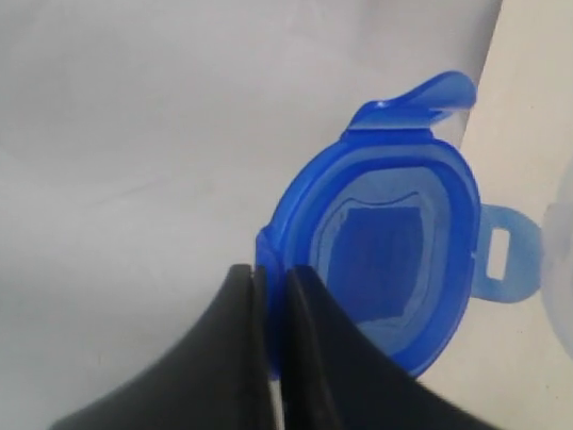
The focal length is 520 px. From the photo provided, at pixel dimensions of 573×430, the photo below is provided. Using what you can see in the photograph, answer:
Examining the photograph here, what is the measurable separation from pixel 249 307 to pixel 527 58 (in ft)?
1.371

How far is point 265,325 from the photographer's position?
0.298 ft

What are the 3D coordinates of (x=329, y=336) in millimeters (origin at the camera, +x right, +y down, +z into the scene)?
(7, 19, 85)

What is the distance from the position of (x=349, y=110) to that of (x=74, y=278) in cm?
27.2

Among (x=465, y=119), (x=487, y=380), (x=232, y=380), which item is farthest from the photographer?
(x=465, y=119)

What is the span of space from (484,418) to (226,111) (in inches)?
12.07

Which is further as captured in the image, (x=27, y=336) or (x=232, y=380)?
(x=27, y=336)

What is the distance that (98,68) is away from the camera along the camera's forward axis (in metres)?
0.410

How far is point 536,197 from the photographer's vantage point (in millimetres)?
390

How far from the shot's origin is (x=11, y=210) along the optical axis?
404mm

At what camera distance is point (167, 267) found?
0.437m

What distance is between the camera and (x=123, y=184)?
1.382ft

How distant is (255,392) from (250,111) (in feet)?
1.279

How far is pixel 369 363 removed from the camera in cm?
7.8

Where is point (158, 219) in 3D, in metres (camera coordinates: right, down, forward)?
(-0.106, 0.004, 0.431)

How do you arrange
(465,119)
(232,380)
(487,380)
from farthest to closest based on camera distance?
(465,119)
(487,380)
(232,380)

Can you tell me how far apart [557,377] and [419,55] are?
0.945ft

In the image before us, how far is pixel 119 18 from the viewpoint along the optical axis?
41.0 cm

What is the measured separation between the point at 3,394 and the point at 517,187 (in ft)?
1.400

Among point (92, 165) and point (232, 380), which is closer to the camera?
point (232, 380)

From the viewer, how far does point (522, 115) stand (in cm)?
42.1

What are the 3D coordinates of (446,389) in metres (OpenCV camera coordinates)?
(0.129, 0.139, 0.434)
